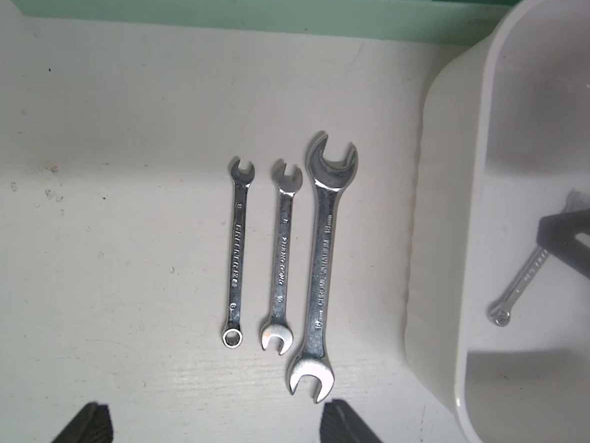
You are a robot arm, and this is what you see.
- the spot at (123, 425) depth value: 21.0cm
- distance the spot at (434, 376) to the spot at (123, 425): 20.5cm
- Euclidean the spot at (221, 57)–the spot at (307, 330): 18.4cm
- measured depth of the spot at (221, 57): 21.7cm
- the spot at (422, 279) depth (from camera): 24.6cm
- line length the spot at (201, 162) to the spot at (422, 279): 16.4cm
